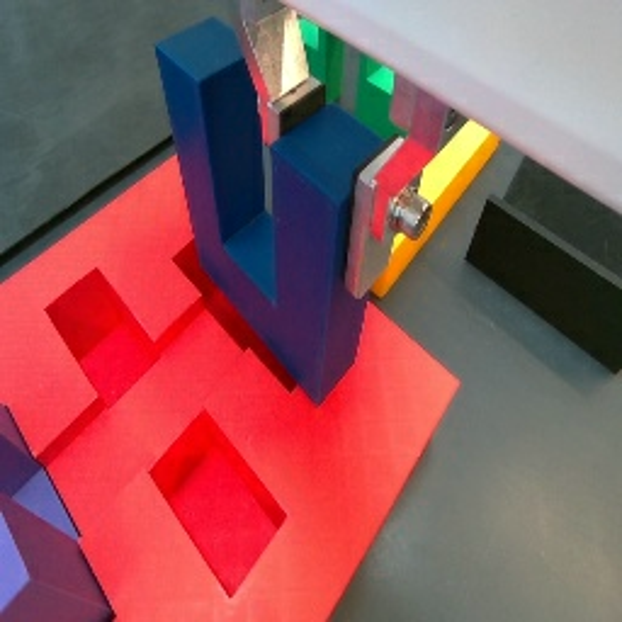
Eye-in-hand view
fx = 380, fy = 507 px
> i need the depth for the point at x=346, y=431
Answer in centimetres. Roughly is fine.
19 centimetres
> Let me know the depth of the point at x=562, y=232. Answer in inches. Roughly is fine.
12 inches
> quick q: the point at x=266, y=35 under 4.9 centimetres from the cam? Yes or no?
no
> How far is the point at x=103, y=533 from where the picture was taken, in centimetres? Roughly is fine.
16 centimetres
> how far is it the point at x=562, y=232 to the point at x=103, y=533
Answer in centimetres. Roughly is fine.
35 centimetres
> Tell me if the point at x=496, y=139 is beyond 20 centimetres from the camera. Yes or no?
yes
